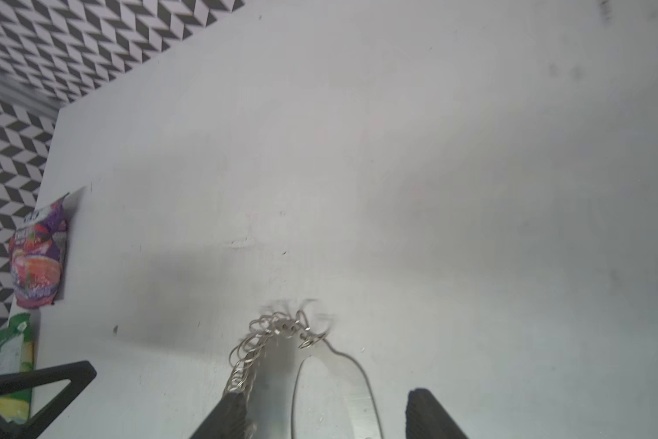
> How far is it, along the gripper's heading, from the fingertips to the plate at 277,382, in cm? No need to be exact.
About 10 centimeters.
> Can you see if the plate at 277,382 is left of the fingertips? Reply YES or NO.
YES
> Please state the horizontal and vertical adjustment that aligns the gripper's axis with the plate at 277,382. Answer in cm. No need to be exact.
Left 3 centimeters and down 11 centimeters.
